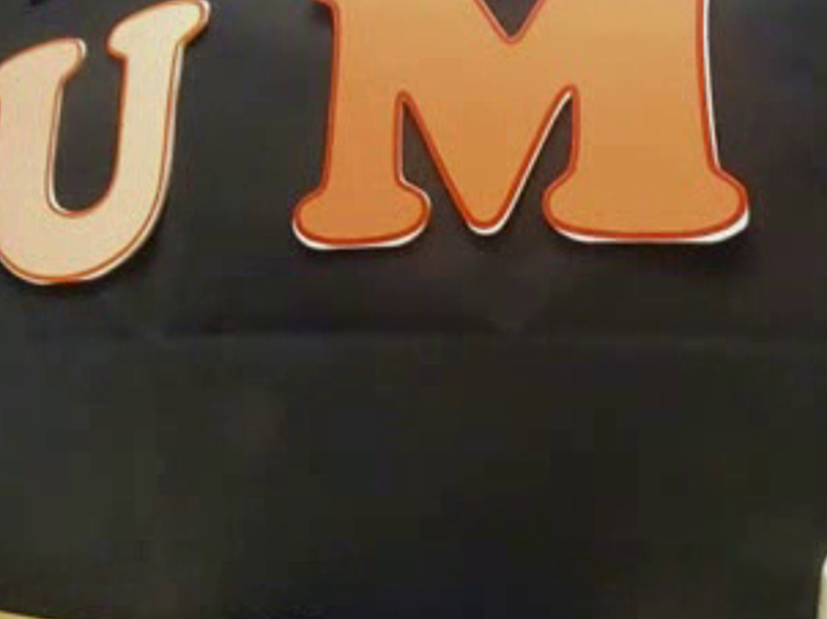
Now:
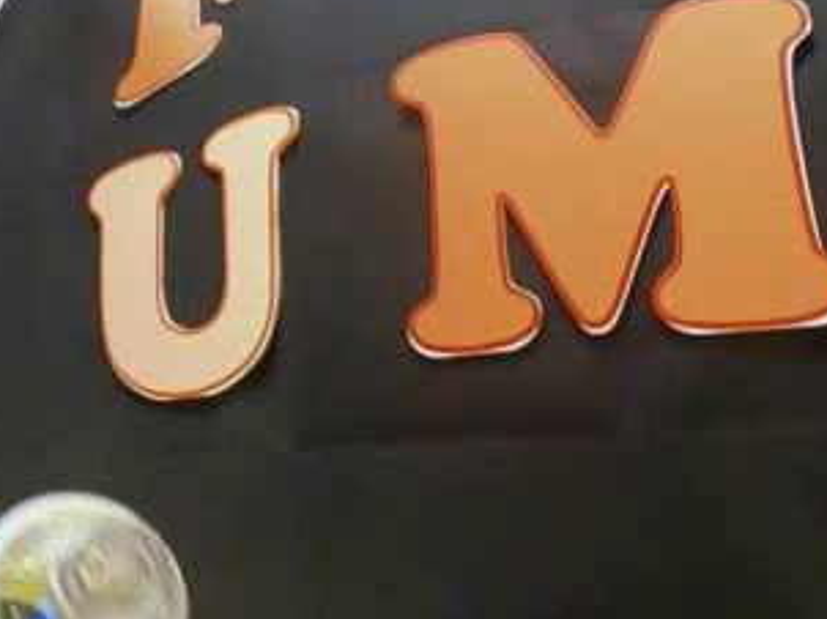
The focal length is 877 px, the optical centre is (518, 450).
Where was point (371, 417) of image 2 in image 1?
[246, 307]
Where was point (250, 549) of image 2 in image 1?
[112, 438]
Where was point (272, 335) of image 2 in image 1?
[156, 221]
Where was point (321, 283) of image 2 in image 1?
[211, 171]
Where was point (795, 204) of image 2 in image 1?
[697, 122]
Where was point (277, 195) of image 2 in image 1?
[178, 84]
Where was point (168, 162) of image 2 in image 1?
[73, 49]
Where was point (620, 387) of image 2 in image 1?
[501, 290]
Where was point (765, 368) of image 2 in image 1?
[650, 282]
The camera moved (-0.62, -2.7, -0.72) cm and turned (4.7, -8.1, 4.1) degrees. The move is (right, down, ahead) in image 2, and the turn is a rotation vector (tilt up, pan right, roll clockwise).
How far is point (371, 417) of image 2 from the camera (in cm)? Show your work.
Match in image 1: (246, 307)
Lens distortion: too large to triangulate
Depth ≈ 73.3 cm
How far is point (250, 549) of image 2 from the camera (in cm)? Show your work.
Match in image 1: (112, 438)
Lens distortion: too large to triangulate
Depth ≈ 78.7 cm
